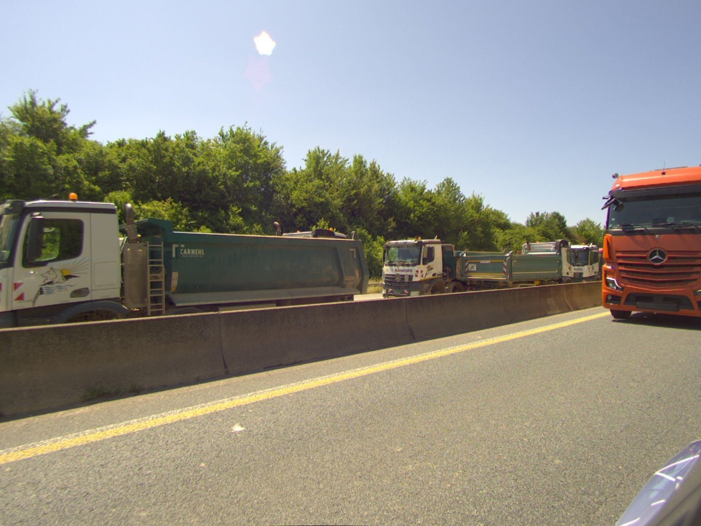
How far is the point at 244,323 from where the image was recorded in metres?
6.09

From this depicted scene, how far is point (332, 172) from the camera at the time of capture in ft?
153

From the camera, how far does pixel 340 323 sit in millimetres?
7366

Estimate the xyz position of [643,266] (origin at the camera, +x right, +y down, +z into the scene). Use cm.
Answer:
(708, 8, 1107)

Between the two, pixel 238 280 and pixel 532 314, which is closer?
pixel 238 280

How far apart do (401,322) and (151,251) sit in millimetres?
5560

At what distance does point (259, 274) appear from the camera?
1007cm

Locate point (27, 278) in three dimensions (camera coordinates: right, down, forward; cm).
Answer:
(-542, 26, 694)

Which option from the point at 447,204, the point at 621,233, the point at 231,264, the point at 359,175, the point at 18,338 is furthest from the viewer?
the point at 447,204

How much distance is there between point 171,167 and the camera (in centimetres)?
3154

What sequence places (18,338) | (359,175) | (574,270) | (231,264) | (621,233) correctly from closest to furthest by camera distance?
(18,338)
(231,264)
(621,233)
(574,270)
(359,175)

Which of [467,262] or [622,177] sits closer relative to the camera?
[622,177]

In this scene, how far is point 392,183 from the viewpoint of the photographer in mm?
53260

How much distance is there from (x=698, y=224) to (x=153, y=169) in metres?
31.1

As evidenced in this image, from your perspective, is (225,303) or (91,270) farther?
(225,303)

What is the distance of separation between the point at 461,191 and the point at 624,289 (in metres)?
48.4

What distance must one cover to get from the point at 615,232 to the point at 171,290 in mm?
10884

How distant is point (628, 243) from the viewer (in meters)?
11.3

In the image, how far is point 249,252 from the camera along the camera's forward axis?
988cm

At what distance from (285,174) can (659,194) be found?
34954 millimetres

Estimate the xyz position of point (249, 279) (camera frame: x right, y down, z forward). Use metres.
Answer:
(-2.36, 0.37, 9.93)

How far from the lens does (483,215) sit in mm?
62520

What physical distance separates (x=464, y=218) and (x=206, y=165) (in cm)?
3719
